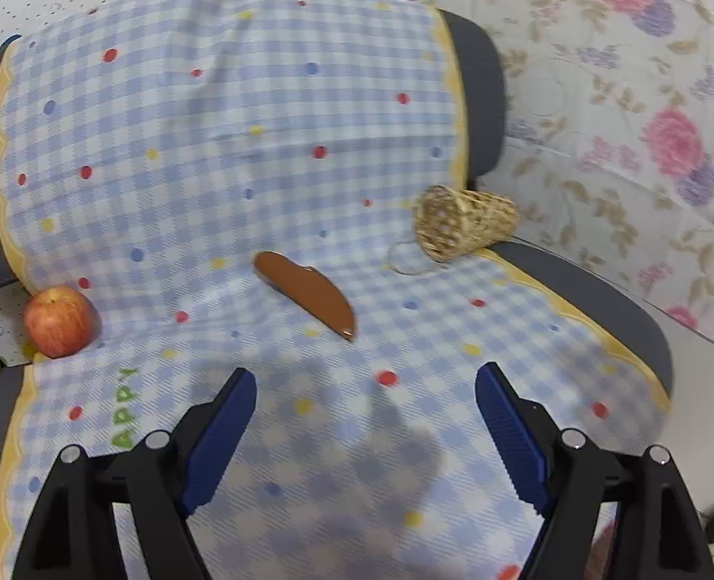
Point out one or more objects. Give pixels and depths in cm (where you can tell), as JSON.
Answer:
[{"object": "flat brown scrap", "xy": [309, 294], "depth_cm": 31.0}, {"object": "tipped wicker basket", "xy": [462, 222], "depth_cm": 36.2}, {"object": "checked cloth", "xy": [344, 453], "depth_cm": 18.2}, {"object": "apple", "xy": [60, 320]}]

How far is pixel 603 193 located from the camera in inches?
17.10

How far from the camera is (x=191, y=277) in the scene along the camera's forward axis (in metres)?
0.327

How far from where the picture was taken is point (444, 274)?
38.5 centimetres

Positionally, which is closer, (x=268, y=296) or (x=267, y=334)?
(x=267, y=334)

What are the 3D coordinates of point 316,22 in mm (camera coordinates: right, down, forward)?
(-48, -302, 290)

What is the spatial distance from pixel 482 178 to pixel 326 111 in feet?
1.277

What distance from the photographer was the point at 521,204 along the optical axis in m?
0.560

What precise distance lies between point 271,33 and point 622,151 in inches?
20.92

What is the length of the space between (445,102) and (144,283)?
42.0cm

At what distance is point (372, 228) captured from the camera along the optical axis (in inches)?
16.52

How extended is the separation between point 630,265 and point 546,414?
1.826 ft

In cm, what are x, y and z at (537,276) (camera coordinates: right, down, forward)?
(22.3, -1.6, 37.3)

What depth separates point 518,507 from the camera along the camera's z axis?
151mm

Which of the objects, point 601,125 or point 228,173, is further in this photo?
point 601,125

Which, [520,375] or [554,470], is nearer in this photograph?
[554,470]

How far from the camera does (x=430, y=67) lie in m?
0.360

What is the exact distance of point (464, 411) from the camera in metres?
0.214
